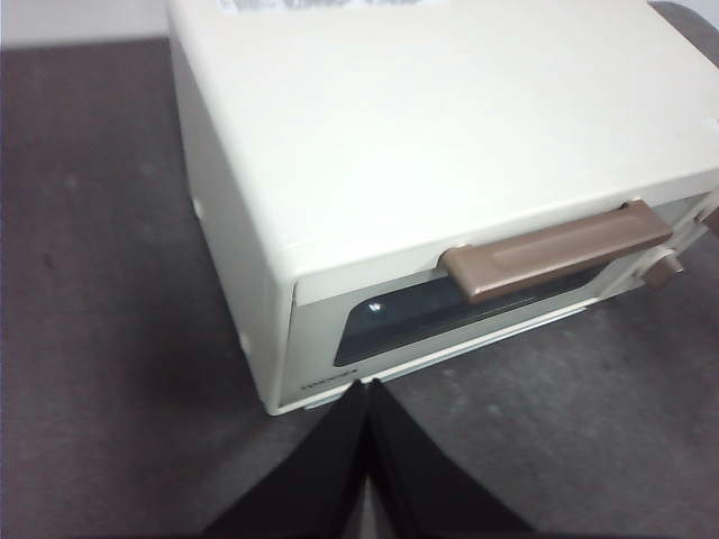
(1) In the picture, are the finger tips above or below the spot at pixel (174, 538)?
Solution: Above
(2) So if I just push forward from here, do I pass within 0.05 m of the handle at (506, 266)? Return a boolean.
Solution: False
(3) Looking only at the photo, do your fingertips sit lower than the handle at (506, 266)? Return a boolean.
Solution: True
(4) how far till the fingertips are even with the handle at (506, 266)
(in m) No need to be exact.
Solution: 0.12
